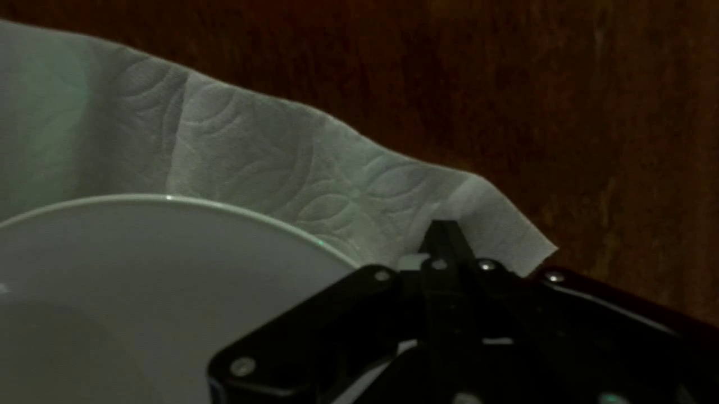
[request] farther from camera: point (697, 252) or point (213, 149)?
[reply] Point (697, 252).
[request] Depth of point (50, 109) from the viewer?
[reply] 146 millimeters.
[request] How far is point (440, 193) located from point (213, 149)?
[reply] 86 millimeters.
